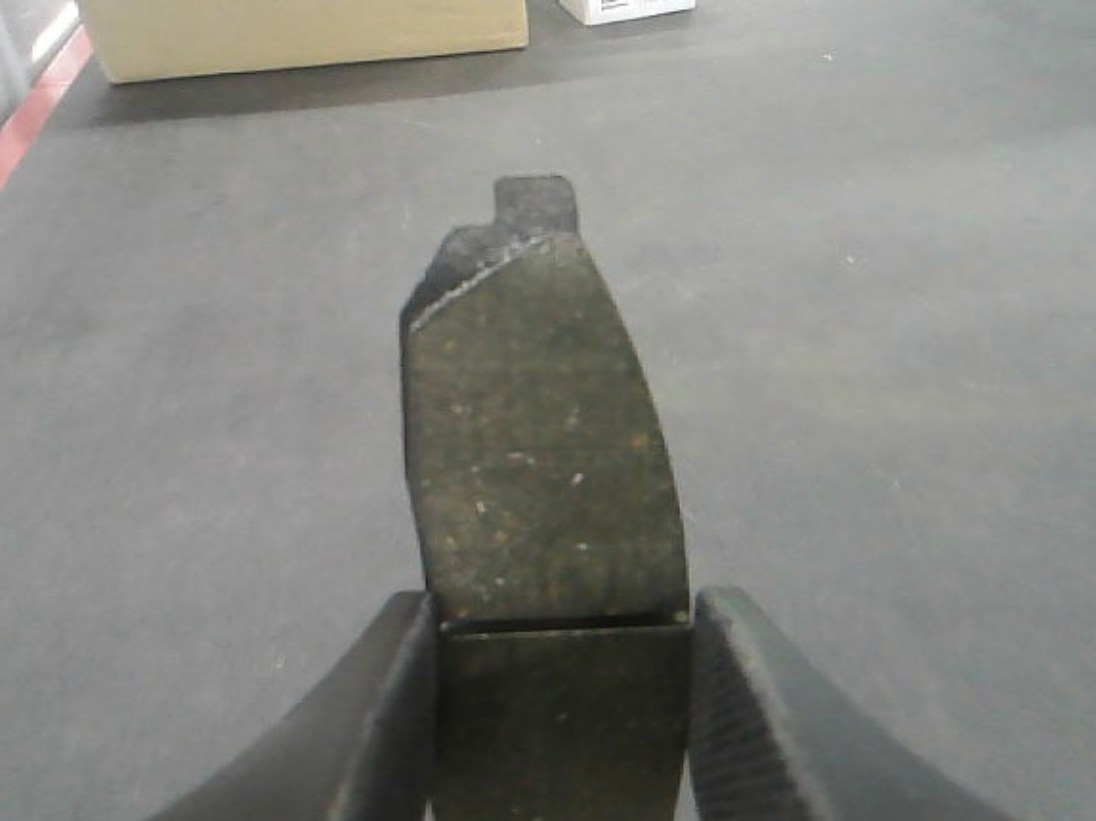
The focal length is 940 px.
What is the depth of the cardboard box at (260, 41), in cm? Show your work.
Physical size ≈ 42.3 cm
Endpoints: (92, 41), (526, 41)
Size in the image = 526 − 92 = 434 px
Distance from the camera = focal length × physical size / size in the image = 940 × 42.3 / 434 = 91.6 cm
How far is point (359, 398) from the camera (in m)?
0.529
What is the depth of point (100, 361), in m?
0.568
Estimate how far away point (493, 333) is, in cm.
13.2
